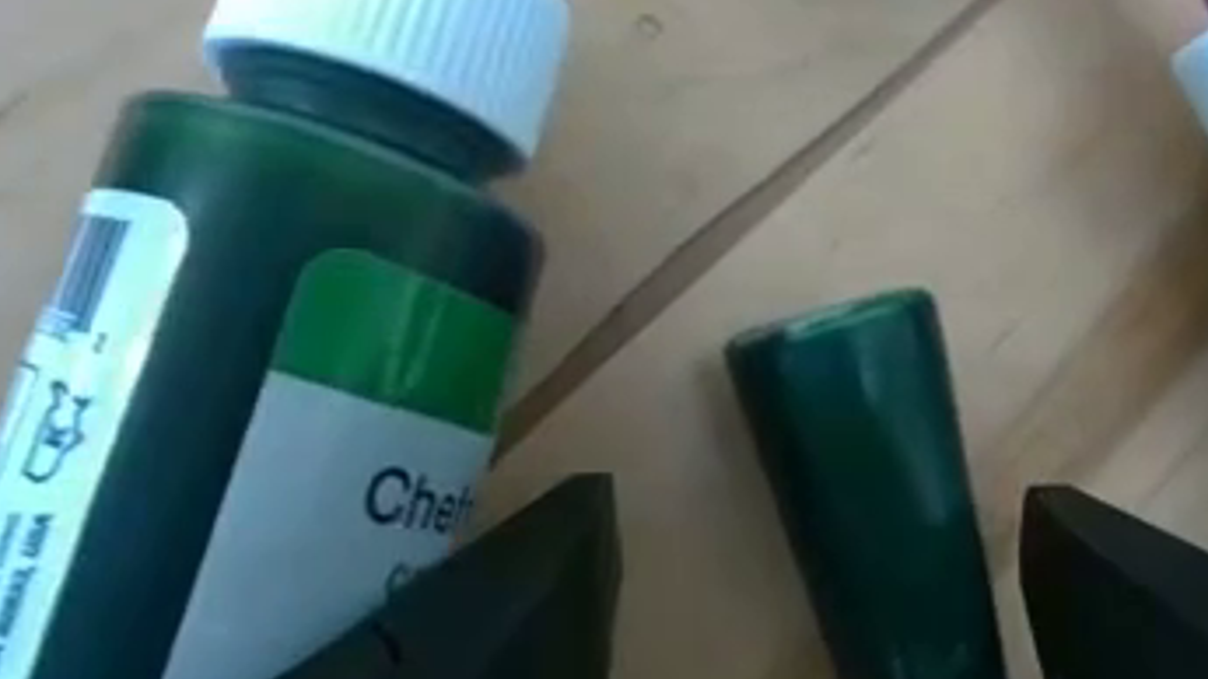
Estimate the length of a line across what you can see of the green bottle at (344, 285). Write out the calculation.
Actual span ~ 2.8 cm
Edge pixels: (97, 186), (513, 353)
Span in the image = sqrt((513 - 97)**2 + (353 - 186)**2) = 448 px
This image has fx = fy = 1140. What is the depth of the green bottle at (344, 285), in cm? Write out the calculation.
Depth = focal length * actual span / span in the image = 1140 * 2.8 / 448 = 7.1 cm
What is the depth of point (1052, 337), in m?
0.113
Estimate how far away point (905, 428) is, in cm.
9.3
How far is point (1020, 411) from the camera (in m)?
0.112
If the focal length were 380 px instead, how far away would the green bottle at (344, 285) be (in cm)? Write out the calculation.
Depth = focal length * actual span / span in the image = 380 * 2.8 / 448 = 2.4 cm
